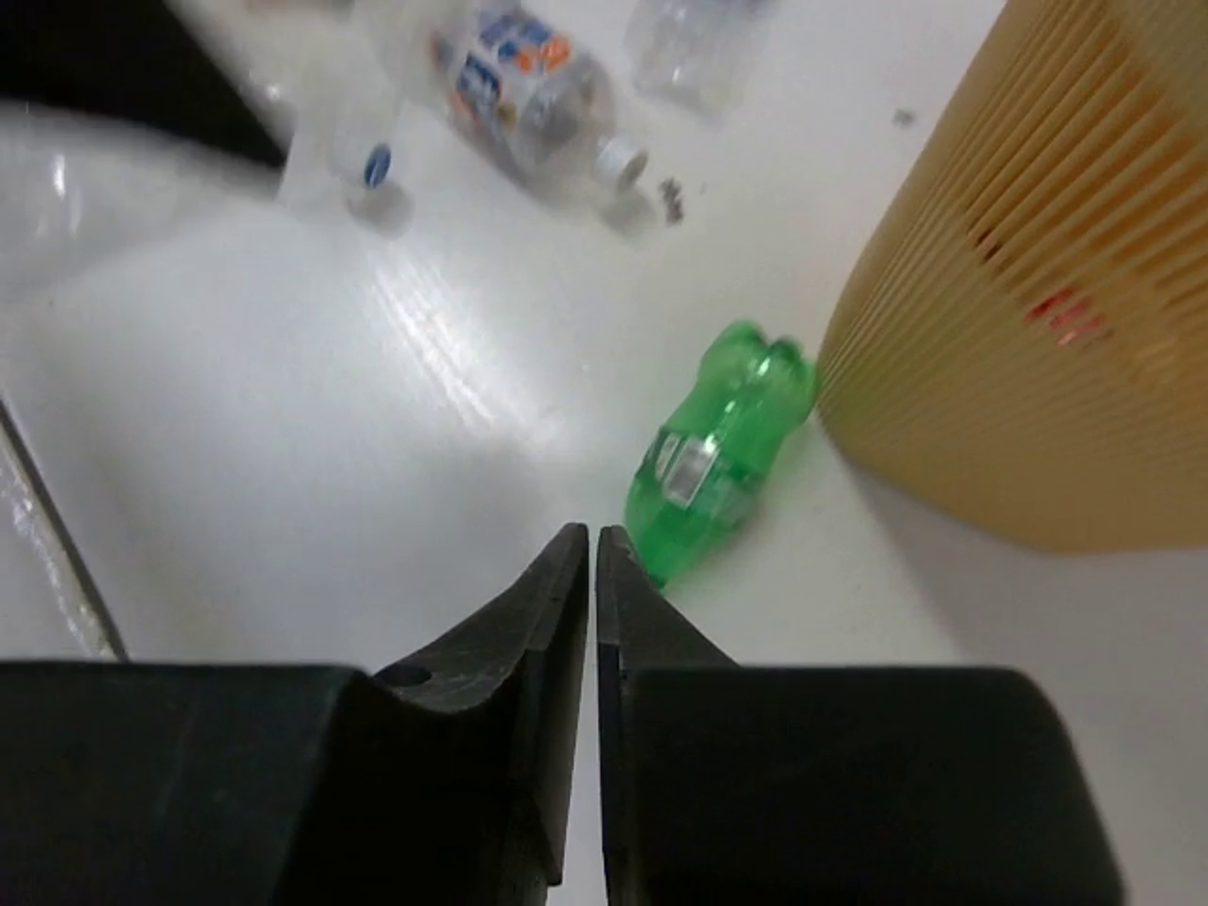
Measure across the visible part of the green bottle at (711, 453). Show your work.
Real size ≈ 5.7 cm
Edges: (664, 426), (763, 484)
Size in pixels = sqrt((763 - 664)^2 + (484 - 426)^2) = 115 px
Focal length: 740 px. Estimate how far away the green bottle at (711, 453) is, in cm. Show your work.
Depth = focal length * real size / size in pixels = 740 * 5.7 / 115 = 36.7 cm
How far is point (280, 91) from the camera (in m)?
0.461
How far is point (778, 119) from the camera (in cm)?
47.4
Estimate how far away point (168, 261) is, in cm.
42.9
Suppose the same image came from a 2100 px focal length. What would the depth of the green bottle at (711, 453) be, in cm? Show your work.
Depth = focal length * real size / size in pixels = 2100 * 5.7 / 115 = 104.1 cm
